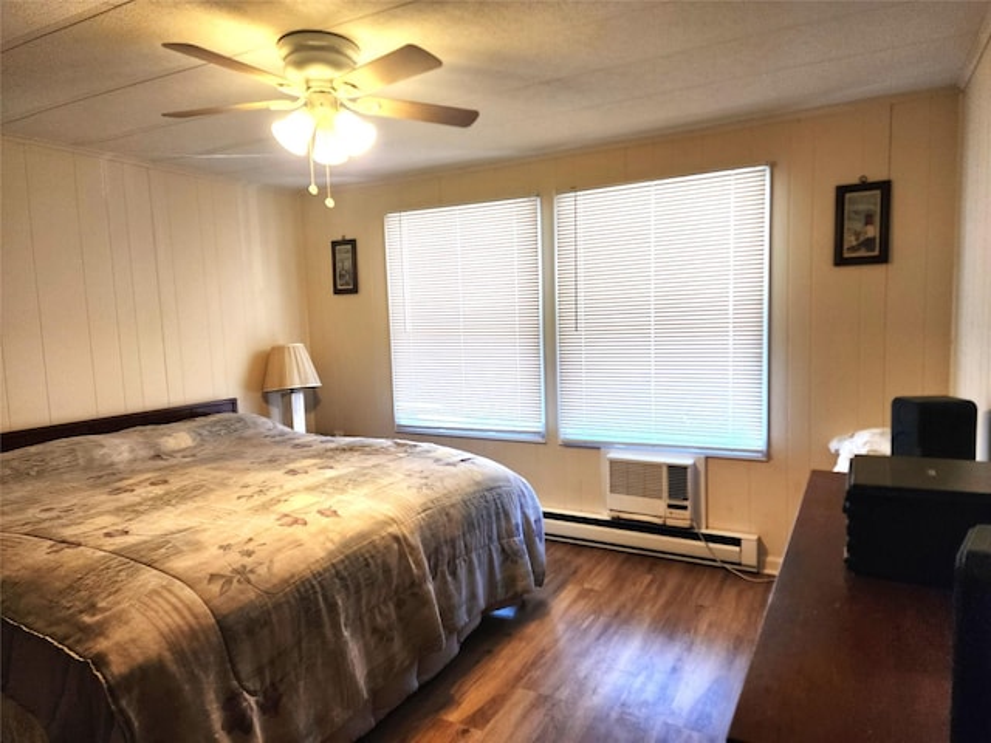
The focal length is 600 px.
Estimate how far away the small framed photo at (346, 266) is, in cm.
429.7
